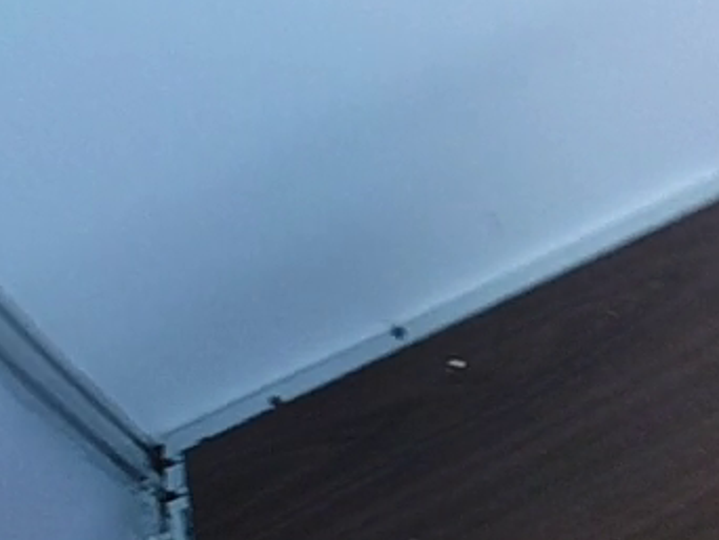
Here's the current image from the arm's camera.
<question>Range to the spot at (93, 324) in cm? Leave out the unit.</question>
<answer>44.0</answer>
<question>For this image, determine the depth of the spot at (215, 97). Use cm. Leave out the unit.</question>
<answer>37.0</answer>
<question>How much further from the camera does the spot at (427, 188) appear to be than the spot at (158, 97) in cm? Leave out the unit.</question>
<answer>6.9</answer>
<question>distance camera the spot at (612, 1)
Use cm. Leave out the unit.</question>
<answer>37.5</answer>
